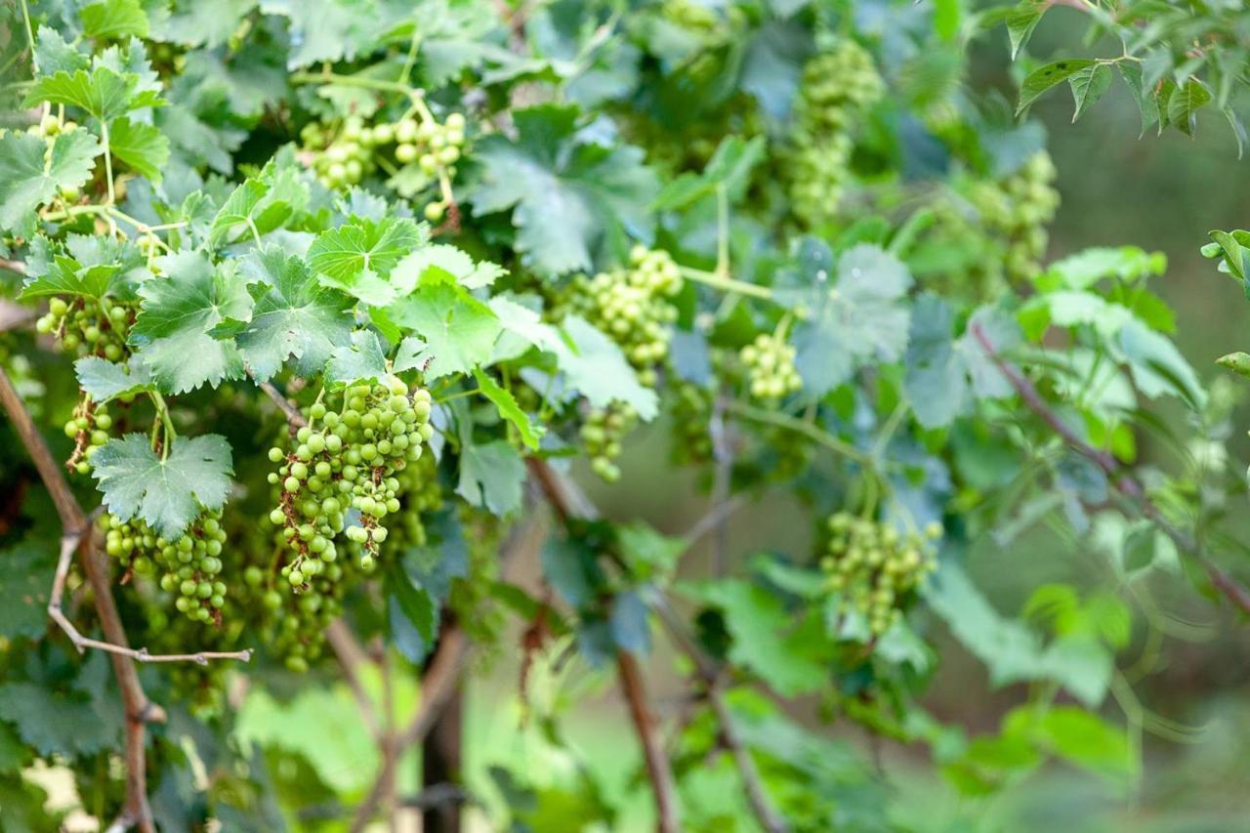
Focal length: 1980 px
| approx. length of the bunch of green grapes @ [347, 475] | 0.14m |
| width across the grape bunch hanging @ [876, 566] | 0.09m |
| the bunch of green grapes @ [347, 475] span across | 0.08m |
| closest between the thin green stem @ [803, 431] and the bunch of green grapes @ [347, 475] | the bunch of green grapes |
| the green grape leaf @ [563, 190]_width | 0.12m |
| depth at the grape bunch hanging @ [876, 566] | 1.65m |
